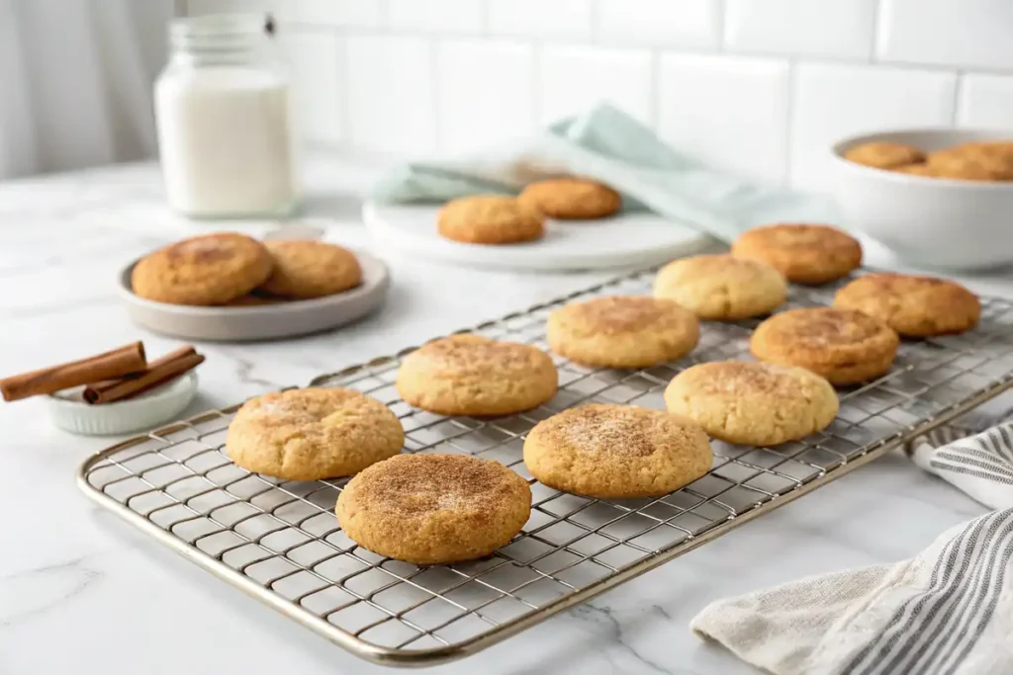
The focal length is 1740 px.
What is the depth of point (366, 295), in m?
1.051
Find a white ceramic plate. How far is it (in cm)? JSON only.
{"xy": [542, 251], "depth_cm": 114.3}
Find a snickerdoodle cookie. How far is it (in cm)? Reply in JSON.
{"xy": [433, 507], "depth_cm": 77.4}
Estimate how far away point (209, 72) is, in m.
1.261
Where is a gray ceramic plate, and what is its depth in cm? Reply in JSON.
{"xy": [259, 313], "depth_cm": 101.4}
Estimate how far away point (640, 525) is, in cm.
80.3
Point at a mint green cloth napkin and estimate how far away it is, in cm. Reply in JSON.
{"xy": [615, 168], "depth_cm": 121.2}
